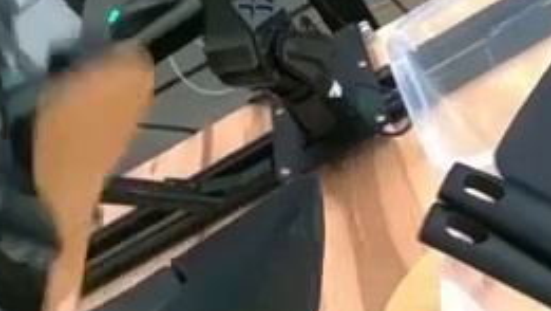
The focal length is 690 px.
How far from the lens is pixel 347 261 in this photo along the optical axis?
1.935 ft

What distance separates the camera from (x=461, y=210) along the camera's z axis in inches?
12.49

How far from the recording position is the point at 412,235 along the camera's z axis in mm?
563

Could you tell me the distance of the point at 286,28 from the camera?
62.0 centimetres

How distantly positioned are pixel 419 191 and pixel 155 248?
0.304 meters

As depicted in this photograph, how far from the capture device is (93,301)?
30.45 inches

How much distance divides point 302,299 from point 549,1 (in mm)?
615

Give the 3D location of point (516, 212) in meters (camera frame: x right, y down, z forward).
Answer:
(0.111, 0.027, 0.308)

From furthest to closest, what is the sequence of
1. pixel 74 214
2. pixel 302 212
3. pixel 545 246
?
pixel 74 214, pixel 545 246, pixel 302 212

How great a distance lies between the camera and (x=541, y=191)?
30.9cm

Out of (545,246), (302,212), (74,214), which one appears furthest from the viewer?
(74,214)

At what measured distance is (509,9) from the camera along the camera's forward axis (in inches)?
25.05

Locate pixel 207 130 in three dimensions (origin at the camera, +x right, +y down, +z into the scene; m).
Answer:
(-0.081, -0.034, 0.898)

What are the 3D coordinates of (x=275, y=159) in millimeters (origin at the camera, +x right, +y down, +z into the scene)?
(3, 3, 724)

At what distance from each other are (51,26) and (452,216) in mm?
3435

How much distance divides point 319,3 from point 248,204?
41.9 centimetres

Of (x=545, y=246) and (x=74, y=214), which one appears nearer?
(x=545, y=246)

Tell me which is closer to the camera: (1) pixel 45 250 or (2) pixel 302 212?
(2) pixel 302 212

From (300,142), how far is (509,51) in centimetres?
23.1

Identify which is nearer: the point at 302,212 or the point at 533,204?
the point at 302,212

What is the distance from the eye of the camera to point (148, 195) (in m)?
0.716

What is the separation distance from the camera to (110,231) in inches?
32.55
